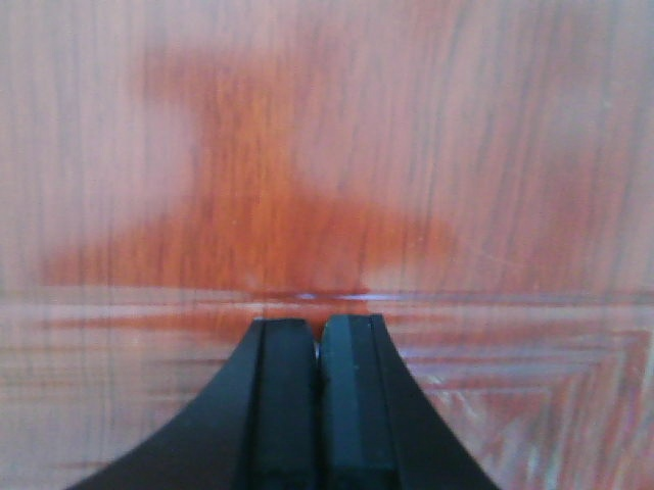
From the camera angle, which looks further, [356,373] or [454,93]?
[454,93]

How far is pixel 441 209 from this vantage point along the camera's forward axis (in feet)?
0.425

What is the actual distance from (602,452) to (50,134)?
161 mm

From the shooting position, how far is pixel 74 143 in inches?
4.76

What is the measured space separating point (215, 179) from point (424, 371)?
0.232 ft

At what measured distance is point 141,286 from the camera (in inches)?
4.61

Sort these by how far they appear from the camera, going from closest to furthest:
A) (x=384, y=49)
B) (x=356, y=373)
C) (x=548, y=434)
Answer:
(x=356, y=373)
(x=384, y=49)
(x=548, y=434)

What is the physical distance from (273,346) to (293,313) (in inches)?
0.80

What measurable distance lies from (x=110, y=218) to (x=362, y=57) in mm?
70

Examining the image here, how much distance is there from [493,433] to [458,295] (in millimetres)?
39

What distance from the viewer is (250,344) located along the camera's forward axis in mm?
99

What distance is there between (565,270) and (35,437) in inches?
5.43

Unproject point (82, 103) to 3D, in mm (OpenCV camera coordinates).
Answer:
(-54, -28, 118)

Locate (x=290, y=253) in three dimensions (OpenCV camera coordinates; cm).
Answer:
(-0.6, 0.7, 11.8)

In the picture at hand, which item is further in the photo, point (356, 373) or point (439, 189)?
point (439, 189)

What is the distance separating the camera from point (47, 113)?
4.66 inches

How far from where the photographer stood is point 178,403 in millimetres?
126

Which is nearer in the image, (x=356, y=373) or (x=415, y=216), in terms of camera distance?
(x=356, y=373)

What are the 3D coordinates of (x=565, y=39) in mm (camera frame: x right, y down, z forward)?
(57, -42, 116)

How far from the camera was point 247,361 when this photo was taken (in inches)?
3.60

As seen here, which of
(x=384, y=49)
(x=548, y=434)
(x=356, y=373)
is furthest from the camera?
(x=548, y=434)

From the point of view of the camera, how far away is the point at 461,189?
0.424ft

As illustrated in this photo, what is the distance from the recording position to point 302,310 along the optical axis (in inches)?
4.73
